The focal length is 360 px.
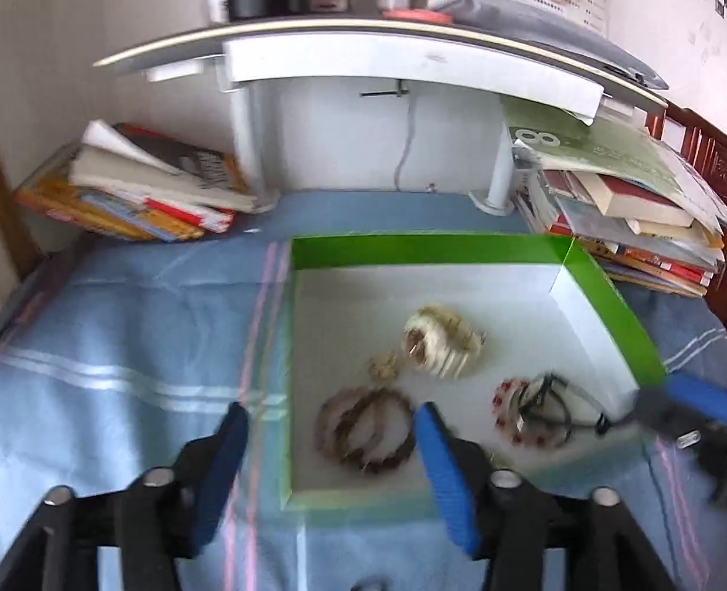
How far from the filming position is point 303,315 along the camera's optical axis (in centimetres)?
30.6

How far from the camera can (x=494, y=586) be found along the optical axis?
0.043 meters

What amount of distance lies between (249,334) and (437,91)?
40.5 cm

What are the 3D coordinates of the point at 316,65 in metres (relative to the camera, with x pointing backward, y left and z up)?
(-0.175, 0.023, 0.132)

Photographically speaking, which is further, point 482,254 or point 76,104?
point 76,104

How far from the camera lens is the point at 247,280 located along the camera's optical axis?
34.5 cm

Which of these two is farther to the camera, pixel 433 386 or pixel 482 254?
pixel 482 254

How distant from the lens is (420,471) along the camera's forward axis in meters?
0.219

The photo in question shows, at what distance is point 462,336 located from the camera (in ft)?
0.931

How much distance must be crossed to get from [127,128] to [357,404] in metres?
0.473

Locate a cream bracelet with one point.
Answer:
(442, 349)

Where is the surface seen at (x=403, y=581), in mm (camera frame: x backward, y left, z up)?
(-164, -28, -168)

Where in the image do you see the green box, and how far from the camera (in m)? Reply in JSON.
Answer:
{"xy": [425, 250], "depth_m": 0.303}

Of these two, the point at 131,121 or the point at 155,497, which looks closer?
the point at 155,497

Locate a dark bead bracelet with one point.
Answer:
[367, 434]

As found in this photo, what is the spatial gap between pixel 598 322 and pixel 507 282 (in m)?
0.101

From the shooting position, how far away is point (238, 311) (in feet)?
1.037

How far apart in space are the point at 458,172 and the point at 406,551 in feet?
1.680

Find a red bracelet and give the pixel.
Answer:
[525,414]

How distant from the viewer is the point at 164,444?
21.5 cm

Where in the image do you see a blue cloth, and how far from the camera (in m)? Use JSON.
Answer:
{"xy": [126, 355], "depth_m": 0.265}

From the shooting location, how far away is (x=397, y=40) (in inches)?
6.53
